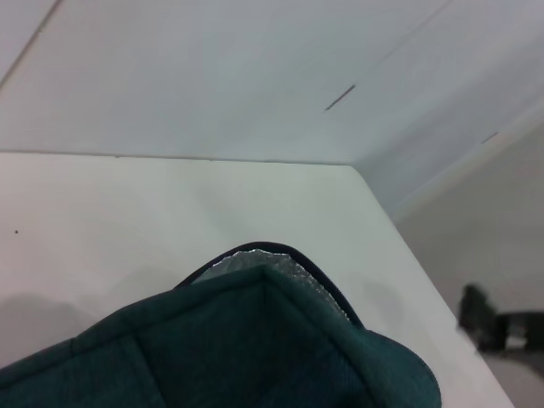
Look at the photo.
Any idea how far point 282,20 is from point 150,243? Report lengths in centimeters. 21.0
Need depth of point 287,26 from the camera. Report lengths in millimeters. 455
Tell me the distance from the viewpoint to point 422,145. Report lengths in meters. 1.008
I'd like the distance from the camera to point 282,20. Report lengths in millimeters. 444
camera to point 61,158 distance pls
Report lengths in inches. 18.0
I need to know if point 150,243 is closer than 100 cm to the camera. Yep
